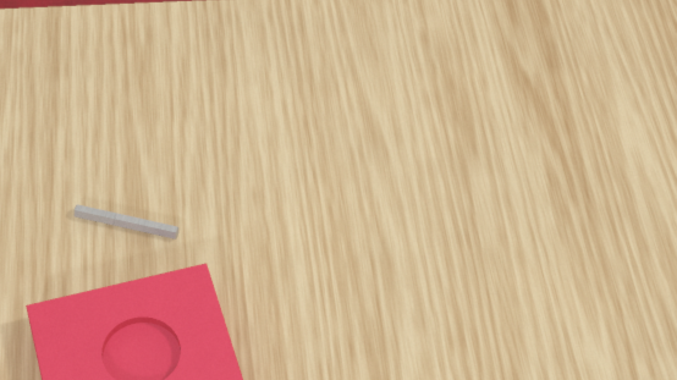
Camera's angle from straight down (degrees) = 36
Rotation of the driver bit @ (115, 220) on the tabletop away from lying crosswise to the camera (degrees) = 12
